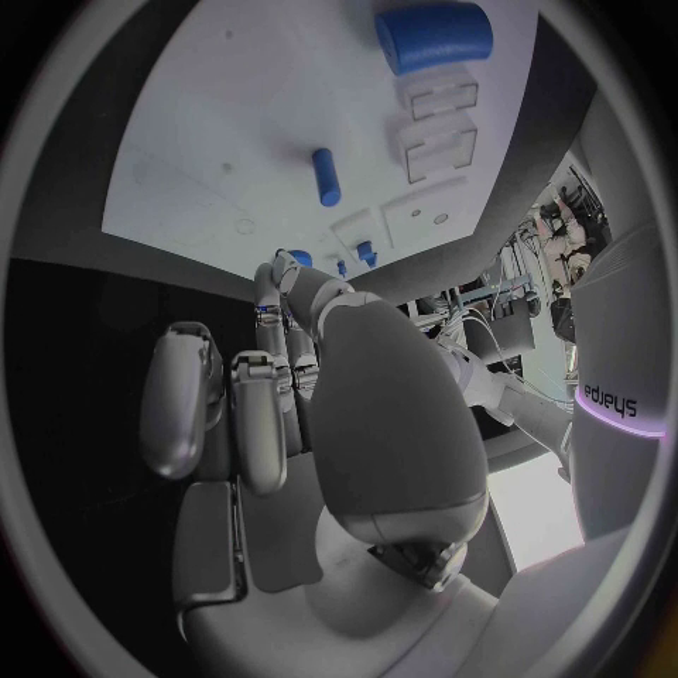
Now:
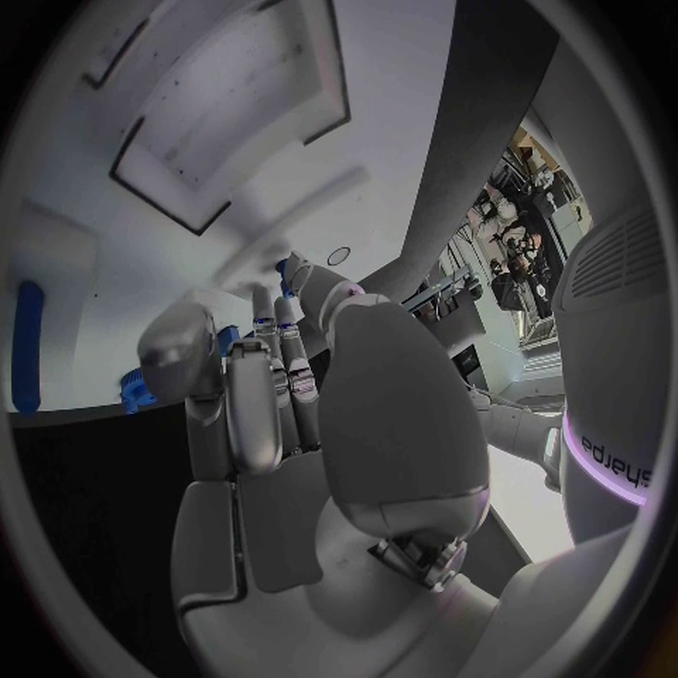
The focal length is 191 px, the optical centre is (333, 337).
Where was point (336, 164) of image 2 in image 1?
[455, 172]
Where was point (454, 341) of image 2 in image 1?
[502, 345]
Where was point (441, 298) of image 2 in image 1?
[498, 300]
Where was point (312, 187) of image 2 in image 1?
[442, 178]
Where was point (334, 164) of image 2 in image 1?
[454, 171]
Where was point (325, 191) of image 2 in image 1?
[446, 182]
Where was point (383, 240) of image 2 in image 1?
[464, 218]
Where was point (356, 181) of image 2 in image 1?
[460, 181]
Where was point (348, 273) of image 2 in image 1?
[439, 233]
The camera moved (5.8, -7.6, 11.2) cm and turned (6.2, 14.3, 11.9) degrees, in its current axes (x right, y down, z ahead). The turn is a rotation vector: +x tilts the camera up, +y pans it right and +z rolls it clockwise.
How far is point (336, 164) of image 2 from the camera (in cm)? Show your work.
Match in image 1: (455, 172)
Lens distortion: too large to triangulate
Depth by eye ≈ 8.5 cm
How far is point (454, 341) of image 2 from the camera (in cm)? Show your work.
Match in image 1: (502, 345)
Lens distortion: too large to triangulate
Depth by eye ≈ 125.8 cm
